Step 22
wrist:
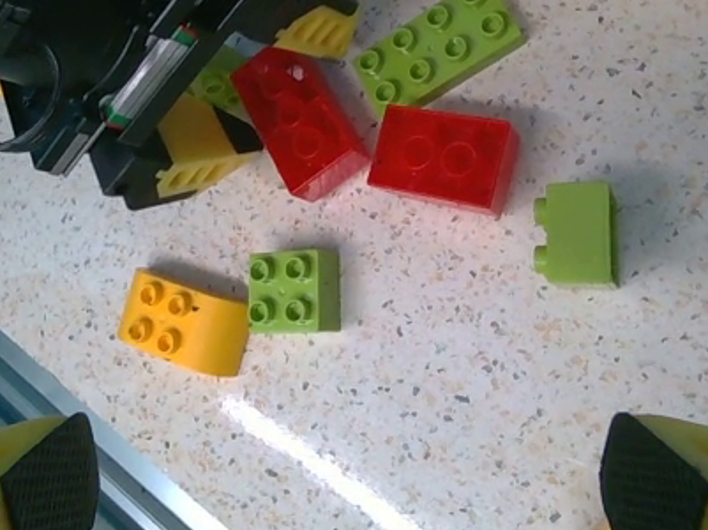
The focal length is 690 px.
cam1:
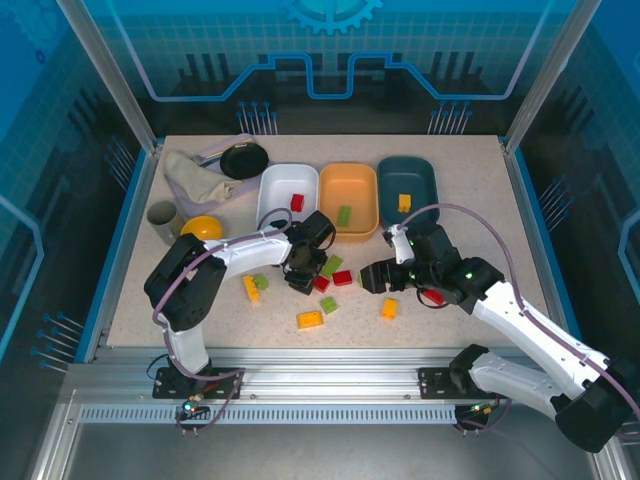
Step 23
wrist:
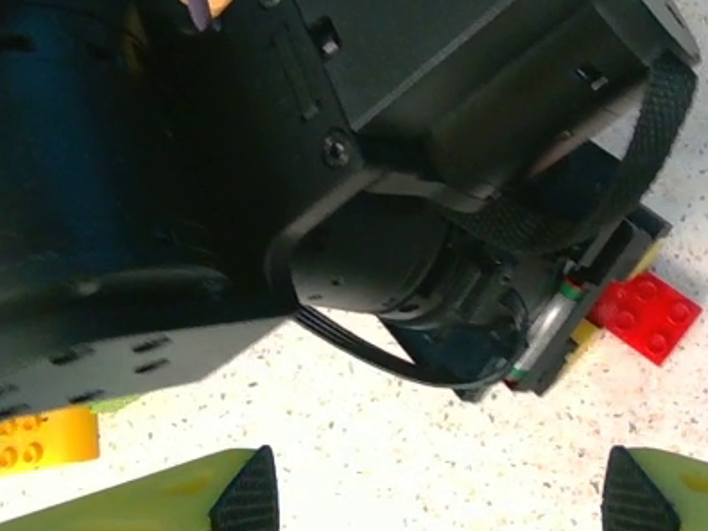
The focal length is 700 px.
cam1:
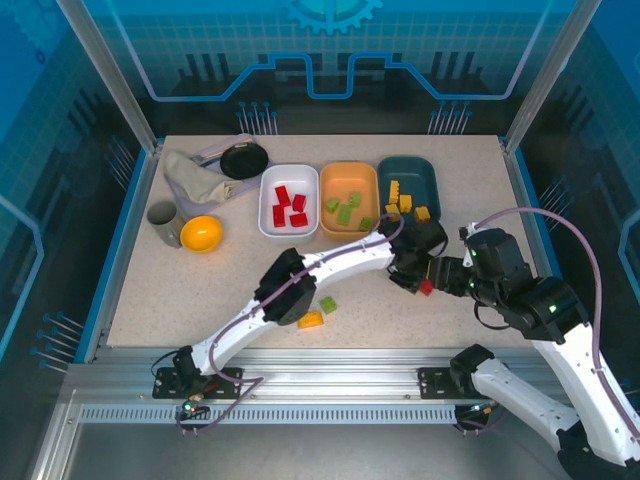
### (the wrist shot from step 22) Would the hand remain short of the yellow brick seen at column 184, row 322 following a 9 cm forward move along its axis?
yes

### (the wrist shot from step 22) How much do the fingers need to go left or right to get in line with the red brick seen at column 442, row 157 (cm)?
right by 3.5 cm

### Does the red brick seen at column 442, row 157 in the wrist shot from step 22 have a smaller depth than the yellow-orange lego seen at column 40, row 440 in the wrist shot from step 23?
yes

